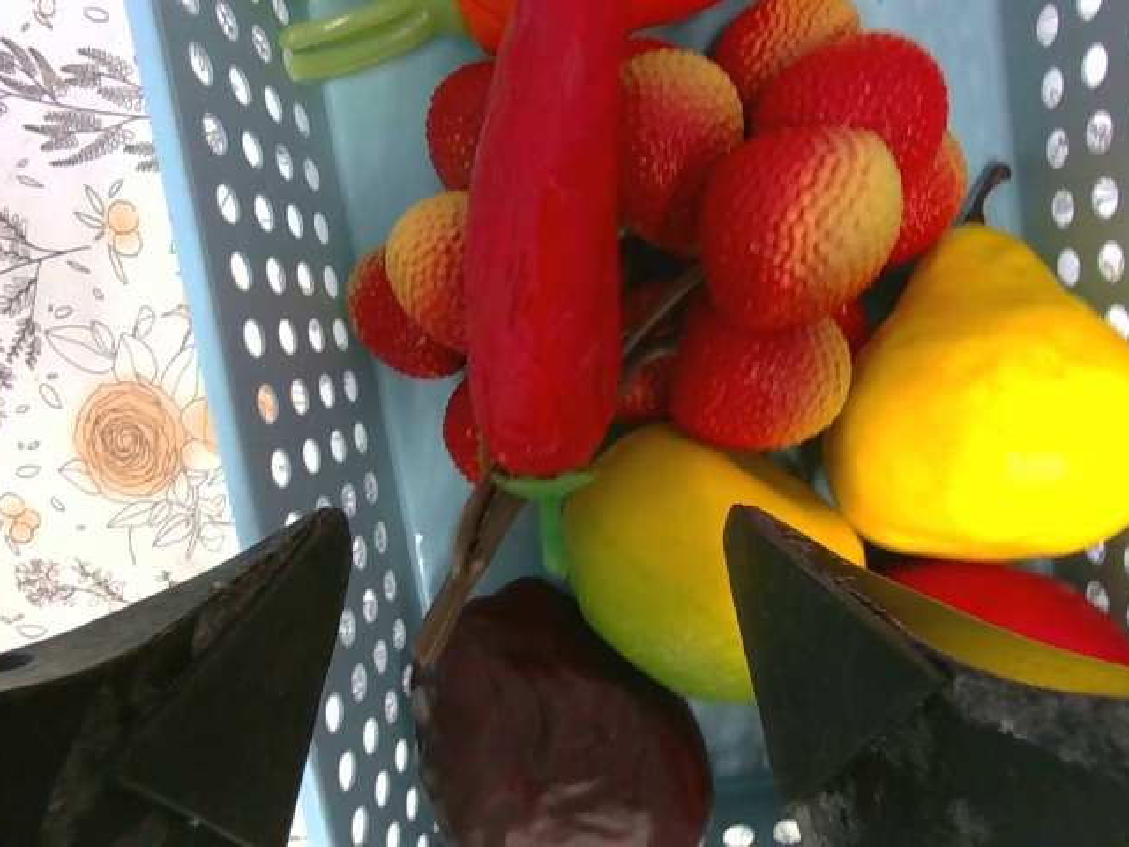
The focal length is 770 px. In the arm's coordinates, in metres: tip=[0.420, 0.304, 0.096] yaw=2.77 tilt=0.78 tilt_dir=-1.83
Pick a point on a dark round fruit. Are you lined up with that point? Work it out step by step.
Dark round fruit: pixel (561, 742)
Where the gripper would land, going straight down: (545, 509)
Offset right in the picture ≈ 0.003 m
Offset up in the picture ≈ -0.057 m
Picture right, in the arm's axes = (cos(yaw), sin(yaw)) = (cos(2.77), sin(2.77)) = (-0.932, 0.363)
Picture up, in the arm's axes = (-sin(yaw), cos(yaw)) = (-0.363, -0.932)
Move = offset right · picture right + offset up · picture up = 0.003 · (-0.932, 0.363) + (-0.057) · (-0.363, -0.932) = (0.018, 0.054) m
Target = tip + move = (0.420, 0.304) + (0.018, 0.054) = (0.438, 0.358) m
Length of the move = √(0.018² + 0.054²) = 0.057 m
Lined up (within 0.02 m)? 0.057 ≥ 0.02, so no
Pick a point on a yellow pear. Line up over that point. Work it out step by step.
Yellow pear: pixel (1002, 406)
Where the gripper would land, going straight down: (545, 509)
Offset right in the picture ≈ 0.091 m
Offset up in the picture ≈ 0.023 m
Picture right, in the arm's axes = (cos(yaw), sin(yaw)) = (cos(2.77), sin(2.77)) = (-0.932, 0.363)
Picture up, in the arm's axes = (-sin(yaw), cos(yaw)) = (-0.363, -0.932)
Move = offset right · picture right + offset up · picture up = 0.091 · (-0.932, 0.363) + 0.023 · (-0.363, -0.932) = (-0.093, 0.012) m
Target = tip + move = (0.420, 0.304) + (-0.093, 0.012) = (0.327, 0.316) m
Length of the move = √((-0.093)² + 0.012²) = 0.094 m
Lined up before the move (within 0.02 m)? 0.094 ≥ 0.02, so no
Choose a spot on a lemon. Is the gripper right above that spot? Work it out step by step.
Lemon: pixel (676, 546)
Where the gripper would land, going straight down: (545, 509)
Offset right in the picture ≈ 0.028 m
Offset up in the picture ≈ -0.008 m
Picture right, in the arm's axes = (cos(yaw), sin(yaw)) = (cos(2.77), sin(2.77)) = (-0.932, 0.363)
Picture up, in the arm's axes = (-sin(yaw), cos(yaw)) = (-0.363, -0.932)
Move = offset right · picture right + offset up · picture up = 0.028 · (-0.932, 0.363) + (-0.008) · (-0.363, -0.932) = (-0.023, 0.018) m
Target = tip + move = (0.420, 0.304) + (-0.023, 0.018) = (0.397, 0.322) m
Length of the move = √((-0.023)² + 0.018²) = 0.029 m
Lined up (within 0.02 m)? 0.029 ≥ 0.02, so no
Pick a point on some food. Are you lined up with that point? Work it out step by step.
Food: pixel (755, 373)
Where the gripper would land, going straight down: (545, 509)
Offset right in the picture ≈ 0.044 m
Offset up in the picture ≈ 0.029 m
Picture right, in the arm's axes = (cos(yaw), sin(yaw)) = (cos(2.77), sin(2.77)) = (-0.932, 0.363)
Picture up, in the arm's axes = (-sin(yaw), cos(yaw)) = (-0.363, -0.932)
Move = offset right · picture right + offset up · picture up = 0.044 · (-0.932, 0.363) + 0.029 · (-0.363, -0.932) = (-0.052, -0.011) m
Target = tip + move = (0.420, 0.304) + (-0.052, -0.011) = (0.368, 0.293) m
Length of the move = √((-0.052)² + (-0.011)²) = 0.053 m
Lined up (within 0.02 m)? 0.053 ≥ 0.02, so no
